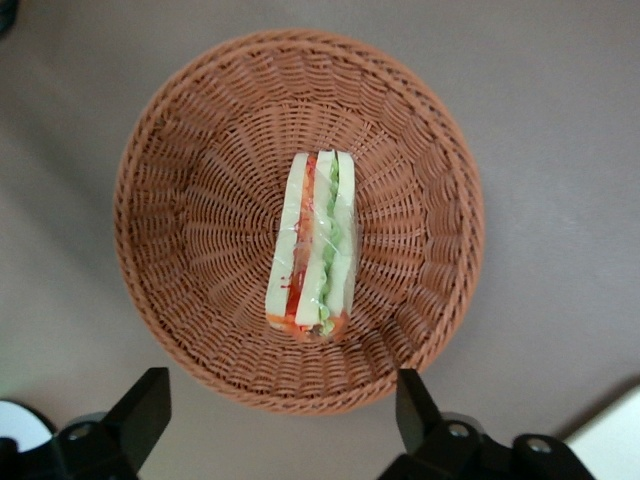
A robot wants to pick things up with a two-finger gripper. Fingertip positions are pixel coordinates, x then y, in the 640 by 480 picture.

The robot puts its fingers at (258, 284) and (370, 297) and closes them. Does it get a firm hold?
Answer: Yes

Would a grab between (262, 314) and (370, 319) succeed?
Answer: Yes

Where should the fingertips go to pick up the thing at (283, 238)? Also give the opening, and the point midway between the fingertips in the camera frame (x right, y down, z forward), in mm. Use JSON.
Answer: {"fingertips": [[248, 278], [373, 257]], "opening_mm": 81, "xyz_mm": [-9, 14, 239]}

